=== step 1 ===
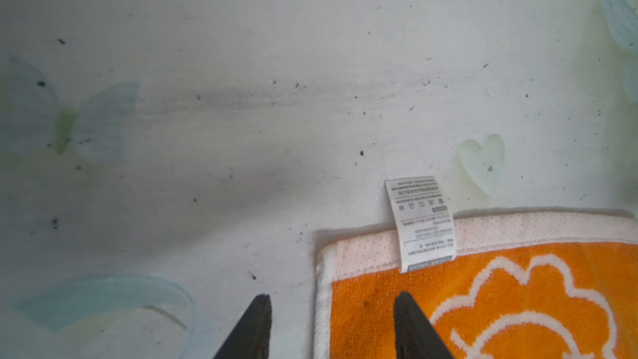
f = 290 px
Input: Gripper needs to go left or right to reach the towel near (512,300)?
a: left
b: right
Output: b
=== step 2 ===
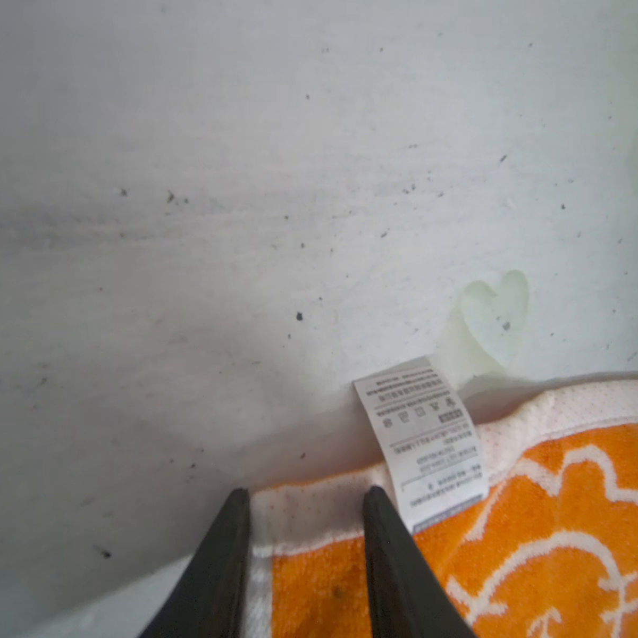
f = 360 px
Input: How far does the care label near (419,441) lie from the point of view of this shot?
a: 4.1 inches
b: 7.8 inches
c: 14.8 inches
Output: a
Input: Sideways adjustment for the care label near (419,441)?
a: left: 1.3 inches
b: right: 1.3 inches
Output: b
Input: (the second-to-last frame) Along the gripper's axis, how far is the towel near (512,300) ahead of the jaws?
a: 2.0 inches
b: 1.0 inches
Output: a
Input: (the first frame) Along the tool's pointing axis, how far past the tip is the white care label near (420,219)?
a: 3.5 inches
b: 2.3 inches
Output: b
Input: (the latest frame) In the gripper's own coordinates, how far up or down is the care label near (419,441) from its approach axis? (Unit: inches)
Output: up: 0.3 inches
